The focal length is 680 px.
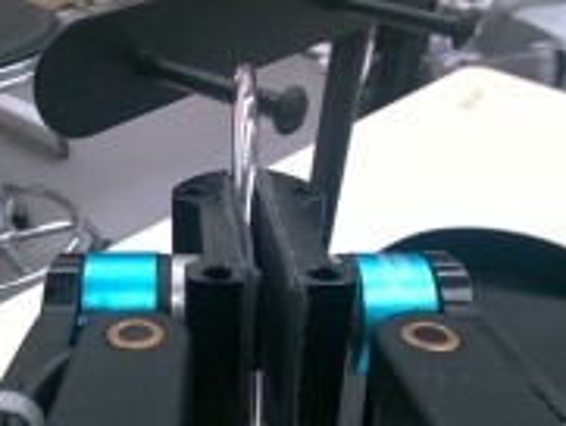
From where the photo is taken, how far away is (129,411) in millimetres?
60

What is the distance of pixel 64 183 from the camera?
1.537 metres

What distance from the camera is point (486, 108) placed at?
0.591m

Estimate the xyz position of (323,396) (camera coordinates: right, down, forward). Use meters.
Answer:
(0.005, 0.022, 0.085)

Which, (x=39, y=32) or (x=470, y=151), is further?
(x=39, y=32)

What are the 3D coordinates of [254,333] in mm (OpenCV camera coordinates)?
(-4, 16, 90)

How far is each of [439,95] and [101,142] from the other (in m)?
1.246

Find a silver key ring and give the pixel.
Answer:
(245, 139)

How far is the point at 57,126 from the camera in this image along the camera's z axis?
0.135 meters

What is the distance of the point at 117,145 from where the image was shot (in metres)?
1.691

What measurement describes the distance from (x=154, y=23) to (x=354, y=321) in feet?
0.287

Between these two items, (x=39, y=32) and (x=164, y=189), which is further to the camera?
(x=164, y=189)

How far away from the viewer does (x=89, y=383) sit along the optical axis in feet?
0.207

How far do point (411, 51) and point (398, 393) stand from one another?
1.306 meters

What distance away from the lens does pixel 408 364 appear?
0.232 feet

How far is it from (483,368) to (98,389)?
3.8 centimetres

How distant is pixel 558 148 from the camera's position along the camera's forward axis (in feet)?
1.741

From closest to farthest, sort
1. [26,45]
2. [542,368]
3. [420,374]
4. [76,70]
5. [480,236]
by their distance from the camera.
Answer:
[420,374] → [76,70] → [542,368] → [480,236] → [26,45]
